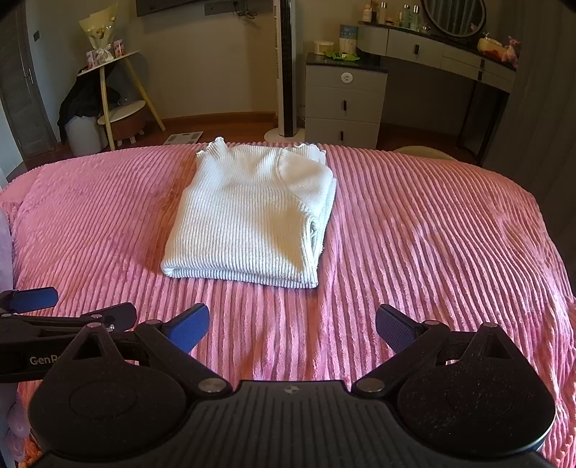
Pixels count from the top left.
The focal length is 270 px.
1. What distance separates the white tower fan @ column 284, row 68 from the camera?
[A] 1.25 meters
[B] 0.67 meters
[A] 1.25 meters
2. Depth to the wooden floor @ column 223, row 124, please.
[A] 9.28 meters
[B] 3.10 meters
[C] 5.36 meters
[D] 1.79 meters
[D] 1.79 meters
3. In this picture, how far from the camera is the small yellow-legged shelf @ column 104, row 96?
[A] 1.25 meters
[B] 2.36 meters
[A] 1.25 meters
4. What distance is the spot at column 322, row 21 from the camera at?
[A] 1.62 meters
[B] 1.15 meters
[B] 1.15 meters
5. The spot at column 243, row 55 or the spot at column 333, row 270, which one's closer?
[A] the spot at column 333, row 270
[B] the spot at column 243, row 55
[A] the spot at column 333, row 270
6. how far is it the white tower fan @ column 284, row 68 to the wooden floor @ column 223, row 124
[A] 6.43 meters
[B] 3.10 meters
[C] 0.72 meters
[D] 1.50 meters
[C] 0.72 meters
